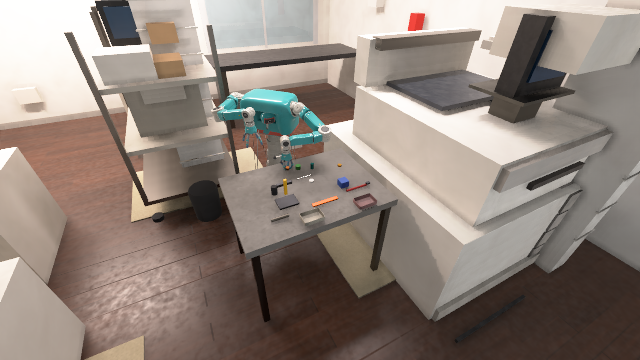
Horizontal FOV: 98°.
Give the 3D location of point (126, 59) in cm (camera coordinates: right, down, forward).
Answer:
(-136.4, -85.0, 198.6)

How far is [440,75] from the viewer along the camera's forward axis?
2379 mm

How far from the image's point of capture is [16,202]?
205.2 centimetres

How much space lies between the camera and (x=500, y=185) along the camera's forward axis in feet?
4.613

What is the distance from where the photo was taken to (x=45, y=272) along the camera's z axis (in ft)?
7.057

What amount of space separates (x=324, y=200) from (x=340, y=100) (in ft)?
12.818

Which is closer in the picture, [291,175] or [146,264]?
[291,175]

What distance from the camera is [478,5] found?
2903 millimetres

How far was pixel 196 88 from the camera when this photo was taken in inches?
95.65

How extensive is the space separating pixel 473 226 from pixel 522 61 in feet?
3.030

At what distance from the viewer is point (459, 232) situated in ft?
5.141

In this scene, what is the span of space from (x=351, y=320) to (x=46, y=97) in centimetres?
531.3

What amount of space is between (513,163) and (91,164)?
14.070 ft

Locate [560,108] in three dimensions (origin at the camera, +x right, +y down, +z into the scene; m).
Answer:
(1.638, -0.487, 1.918)

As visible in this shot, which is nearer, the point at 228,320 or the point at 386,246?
the point at 228,320

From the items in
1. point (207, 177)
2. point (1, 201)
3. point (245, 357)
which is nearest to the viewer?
point (245, 357)

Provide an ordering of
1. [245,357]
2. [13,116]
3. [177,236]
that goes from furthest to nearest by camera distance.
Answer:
[13,116], [177,236], [245,357]

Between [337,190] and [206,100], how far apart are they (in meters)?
1.685

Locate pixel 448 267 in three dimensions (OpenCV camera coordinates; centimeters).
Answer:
(75.0, 51.1, 164.5)

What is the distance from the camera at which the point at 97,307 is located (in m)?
1.995

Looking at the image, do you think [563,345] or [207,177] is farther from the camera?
[207,177]

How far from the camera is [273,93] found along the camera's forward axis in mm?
2238

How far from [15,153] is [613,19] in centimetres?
384.6
